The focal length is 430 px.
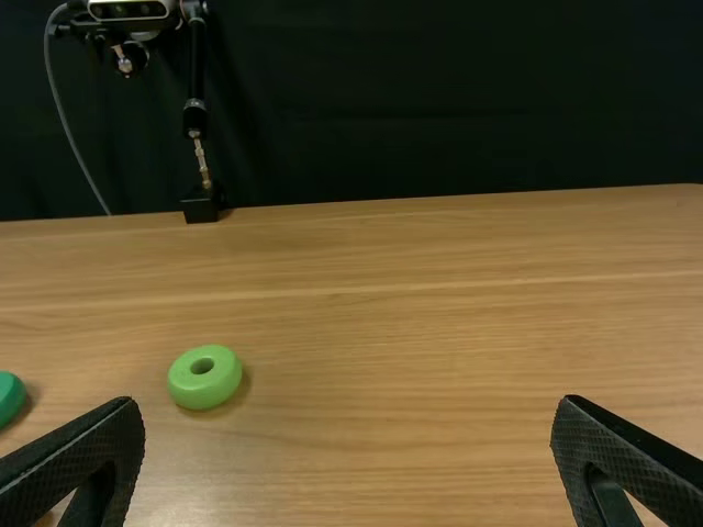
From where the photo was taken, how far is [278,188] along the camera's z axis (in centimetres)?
74.5

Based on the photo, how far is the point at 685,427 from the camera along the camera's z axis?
0.867ft

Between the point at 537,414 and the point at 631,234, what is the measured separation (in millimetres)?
315

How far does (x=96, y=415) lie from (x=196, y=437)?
0.738 ft

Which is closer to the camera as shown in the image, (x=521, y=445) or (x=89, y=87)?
(x=521, y=445)

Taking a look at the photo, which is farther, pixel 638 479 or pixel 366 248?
pixel 366 248

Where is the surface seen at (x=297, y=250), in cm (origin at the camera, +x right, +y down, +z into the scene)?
(-5.6, -1.7, 50.2)

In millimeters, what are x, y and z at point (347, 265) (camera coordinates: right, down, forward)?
(3, 0, 466)

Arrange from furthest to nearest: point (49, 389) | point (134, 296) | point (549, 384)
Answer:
point (134, 296) > point (49, 389) > point (549, 384)

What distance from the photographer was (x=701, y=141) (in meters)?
0.659

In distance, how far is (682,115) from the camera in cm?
64.3

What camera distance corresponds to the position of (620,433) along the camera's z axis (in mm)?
72

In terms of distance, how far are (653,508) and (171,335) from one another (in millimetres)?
375

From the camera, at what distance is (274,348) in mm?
355

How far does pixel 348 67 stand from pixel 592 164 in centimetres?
42.1

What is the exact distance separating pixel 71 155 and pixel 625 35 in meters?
0.880

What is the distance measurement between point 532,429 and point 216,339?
255 mm

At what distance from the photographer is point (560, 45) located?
1.997 ft

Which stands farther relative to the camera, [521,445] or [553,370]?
[553,370]

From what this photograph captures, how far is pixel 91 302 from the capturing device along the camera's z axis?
17.22 inches

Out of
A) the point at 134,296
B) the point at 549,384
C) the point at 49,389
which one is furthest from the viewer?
the point at 134,296

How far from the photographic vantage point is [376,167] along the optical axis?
71.5 cm

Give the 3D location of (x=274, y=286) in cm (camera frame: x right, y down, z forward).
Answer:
(-7.2, 2.1, 44.0)
